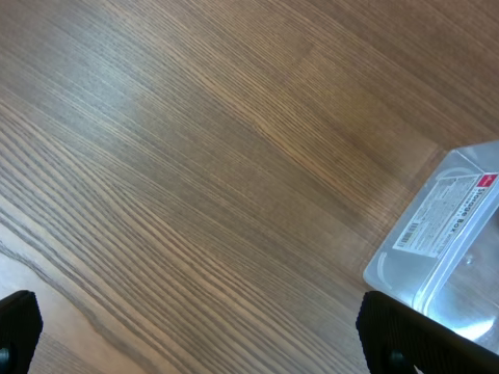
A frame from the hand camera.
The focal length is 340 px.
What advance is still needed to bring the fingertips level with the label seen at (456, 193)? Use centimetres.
16.9 centimetres along the approach axis.
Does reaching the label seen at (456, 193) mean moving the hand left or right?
For the label seen at (456, 193), it's right.
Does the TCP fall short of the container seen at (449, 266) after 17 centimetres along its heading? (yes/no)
No
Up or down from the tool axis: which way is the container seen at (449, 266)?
In the gripper frame, pointing straight at the container seen at (449, 266) requires the gripper to move down.
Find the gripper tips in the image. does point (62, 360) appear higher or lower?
Point (62, 360) is lower in the image.
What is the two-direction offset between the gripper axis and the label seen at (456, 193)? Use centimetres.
In the gripper's own frame, pointing the fingers straight at the label seen at (456, 193) calls for a shift of 20.6 centimetres to the right and 5.0 centimetres down.
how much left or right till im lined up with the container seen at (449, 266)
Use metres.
For the container seen at (449, 266): 0.159 metres to the right.
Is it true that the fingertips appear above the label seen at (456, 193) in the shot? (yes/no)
No.
